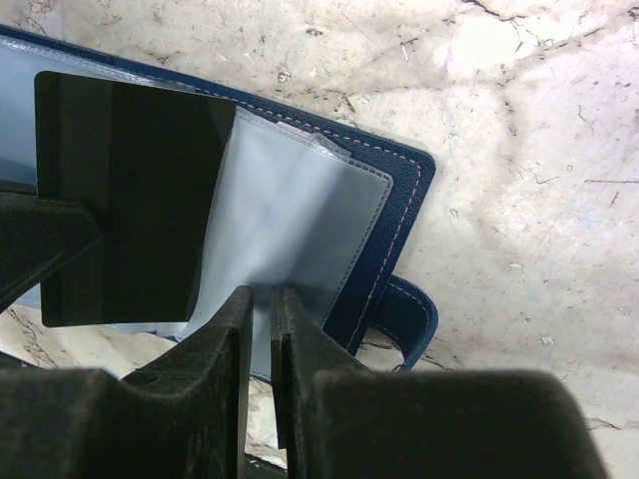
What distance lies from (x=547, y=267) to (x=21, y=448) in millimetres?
137

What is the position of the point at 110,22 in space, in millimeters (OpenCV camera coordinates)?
(-65, -67, 128)

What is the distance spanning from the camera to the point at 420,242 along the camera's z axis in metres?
0.14

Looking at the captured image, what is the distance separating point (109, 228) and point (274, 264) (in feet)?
0.18

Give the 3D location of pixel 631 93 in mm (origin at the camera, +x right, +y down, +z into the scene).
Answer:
(76, -36, 112)

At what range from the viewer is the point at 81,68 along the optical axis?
4.98 inches

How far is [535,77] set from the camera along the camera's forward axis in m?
0.11

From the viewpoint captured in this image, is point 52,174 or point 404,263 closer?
point 52,174

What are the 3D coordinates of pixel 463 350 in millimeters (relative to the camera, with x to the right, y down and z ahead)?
(48, 38, 150)

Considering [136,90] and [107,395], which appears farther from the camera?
[136,90]

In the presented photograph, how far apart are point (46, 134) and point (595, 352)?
0.18m

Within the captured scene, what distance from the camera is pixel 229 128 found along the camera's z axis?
13.0 cm

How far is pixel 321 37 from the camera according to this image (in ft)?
0.39

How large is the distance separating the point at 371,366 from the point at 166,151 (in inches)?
4.10

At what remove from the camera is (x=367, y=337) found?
0.511 ft

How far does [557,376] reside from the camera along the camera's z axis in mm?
147

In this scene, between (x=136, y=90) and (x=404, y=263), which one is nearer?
(x=136, y=90)

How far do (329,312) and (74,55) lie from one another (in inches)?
4.58

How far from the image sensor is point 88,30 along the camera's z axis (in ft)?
0.43

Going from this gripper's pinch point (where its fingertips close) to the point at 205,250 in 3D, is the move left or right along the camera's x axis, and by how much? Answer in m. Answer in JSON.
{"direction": "left", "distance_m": 0.020}

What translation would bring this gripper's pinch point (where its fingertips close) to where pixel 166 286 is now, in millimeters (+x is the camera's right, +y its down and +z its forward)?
(-35, -3, 1)

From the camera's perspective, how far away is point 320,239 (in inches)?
5.44

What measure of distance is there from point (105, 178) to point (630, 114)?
143mm

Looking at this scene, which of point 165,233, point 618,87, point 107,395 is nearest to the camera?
point 107,395

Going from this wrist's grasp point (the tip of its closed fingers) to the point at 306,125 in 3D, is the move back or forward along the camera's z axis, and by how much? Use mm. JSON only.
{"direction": "back", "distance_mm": 20}

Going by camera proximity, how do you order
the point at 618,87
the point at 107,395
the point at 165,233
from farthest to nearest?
1. the point at 165,233
2. the point at 618,87
3. the point at 107,395

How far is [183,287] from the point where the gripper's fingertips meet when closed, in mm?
30
